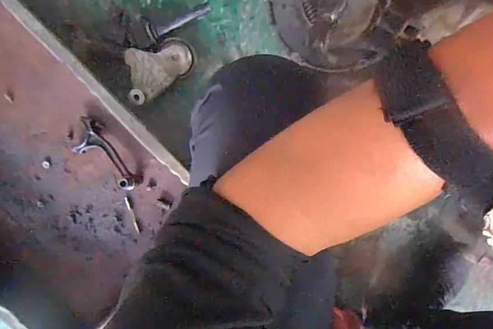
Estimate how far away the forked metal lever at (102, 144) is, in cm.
67.6
